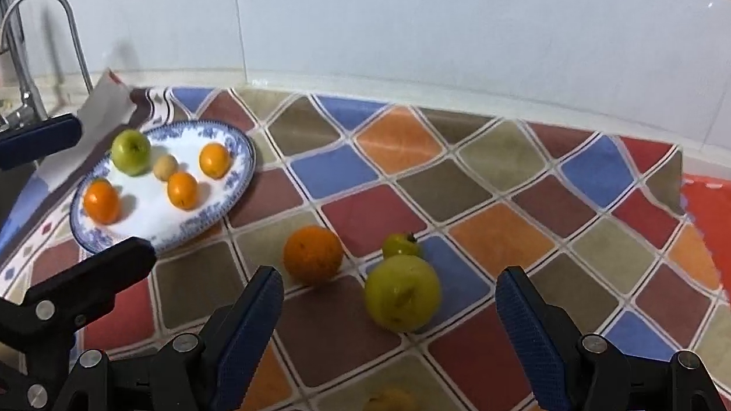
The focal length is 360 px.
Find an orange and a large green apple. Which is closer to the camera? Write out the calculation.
Orange: at (313, 255), depth ≈ 22.6 cm
Large green apple: at (401, 300), depth ≈ 19.2 cm
Compare the depths: 19.2 < 22.6
Closer: large green apple
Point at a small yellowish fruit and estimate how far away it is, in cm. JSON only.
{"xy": [388, 408], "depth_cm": 15.6}
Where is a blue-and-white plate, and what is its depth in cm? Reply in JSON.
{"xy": [233, 192], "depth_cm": 30.0}
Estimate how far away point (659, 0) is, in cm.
25.3
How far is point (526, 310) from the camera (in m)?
0.088
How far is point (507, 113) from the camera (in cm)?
35.3
